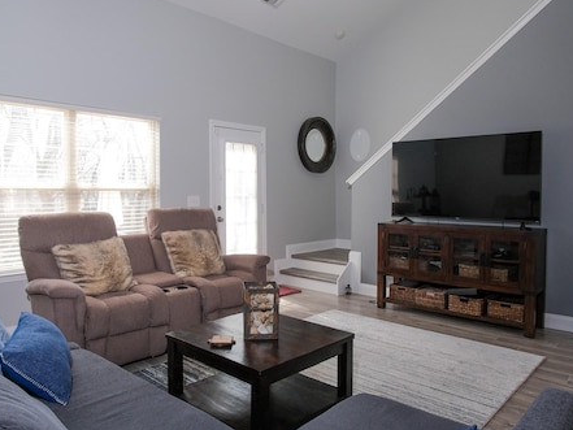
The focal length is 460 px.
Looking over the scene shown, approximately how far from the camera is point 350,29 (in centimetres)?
635

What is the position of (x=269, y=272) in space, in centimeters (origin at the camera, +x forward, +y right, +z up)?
(578, -22, -71)

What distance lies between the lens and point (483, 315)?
4.20 meters

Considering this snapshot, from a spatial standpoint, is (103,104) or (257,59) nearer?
(103,104)

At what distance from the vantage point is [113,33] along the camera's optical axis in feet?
14.0

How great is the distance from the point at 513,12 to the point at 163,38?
3965mm

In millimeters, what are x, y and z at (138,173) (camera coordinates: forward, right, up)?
(4626, -1518, 426)

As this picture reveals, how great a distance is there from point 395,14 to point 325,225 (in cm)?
308

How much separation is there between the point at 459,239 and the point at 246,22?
11.4ft

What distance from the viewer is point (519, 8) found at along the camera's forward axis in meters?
5.38

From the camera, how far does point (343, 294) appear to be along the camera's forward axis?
5.41 metres

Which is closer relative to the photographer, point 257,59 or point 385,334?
point 385,334

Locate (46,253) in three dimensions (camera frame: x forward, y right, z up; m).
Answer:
(3.30, -1.77, -0.29)

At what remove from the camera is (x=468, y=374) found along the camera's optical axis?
314cm

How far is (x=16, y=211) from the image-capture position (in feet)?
12.3

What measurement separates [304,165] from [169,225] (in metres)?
2.83

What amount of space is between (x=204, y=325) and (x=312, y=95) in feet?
15.3

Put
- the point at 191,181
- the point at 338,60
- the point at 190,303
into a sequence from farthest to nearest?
the point at 338,60
the point at 191,181
the point at 190,303

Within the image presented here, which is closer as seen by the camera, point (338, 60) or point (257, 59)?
point (257, 59)

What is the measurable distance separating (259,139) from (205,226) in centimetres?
188

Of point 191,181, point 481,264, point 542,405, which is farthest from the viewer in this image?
point 191,181

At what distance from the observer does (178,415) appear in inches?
65.4

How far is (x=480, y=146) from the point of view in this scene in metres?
4.28
